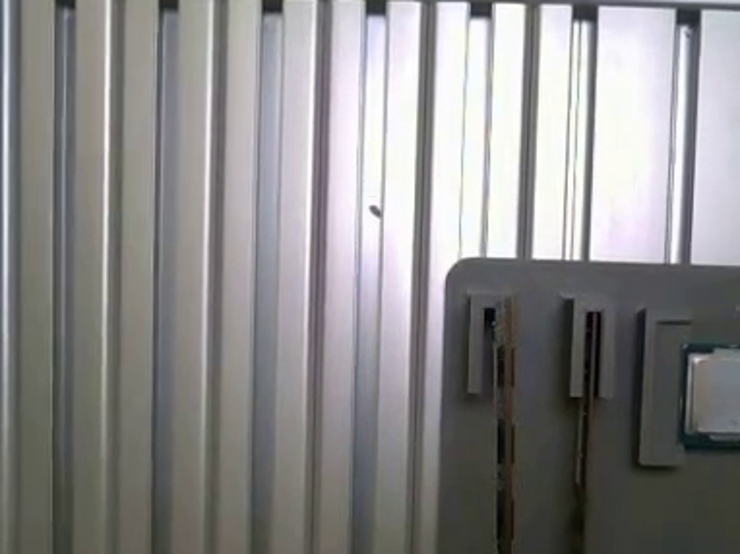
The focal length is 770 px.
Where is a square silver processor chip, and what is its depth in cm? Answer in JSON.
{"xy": [731, 380], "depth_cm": 27.8}
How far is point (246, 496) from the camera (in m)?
0.300
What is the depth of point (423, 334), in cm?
29.5
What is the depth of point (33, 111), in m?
0.292
